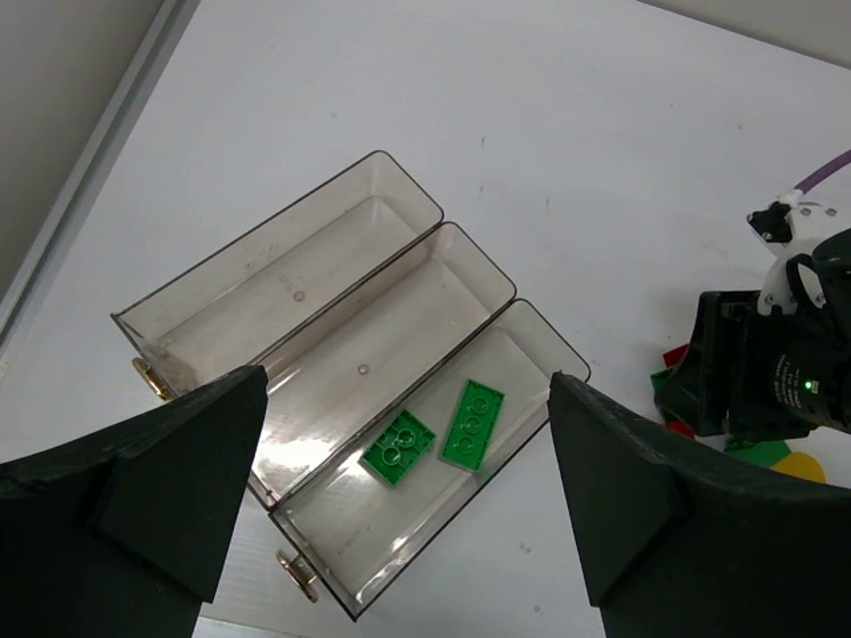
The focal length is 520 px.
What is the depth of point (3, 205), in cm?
40.0
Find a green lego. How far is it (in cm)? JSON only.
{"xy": [476, 412], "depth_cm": 39.4}
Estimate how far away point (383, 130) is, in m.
0.480
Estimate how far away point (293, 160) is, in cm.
45.4
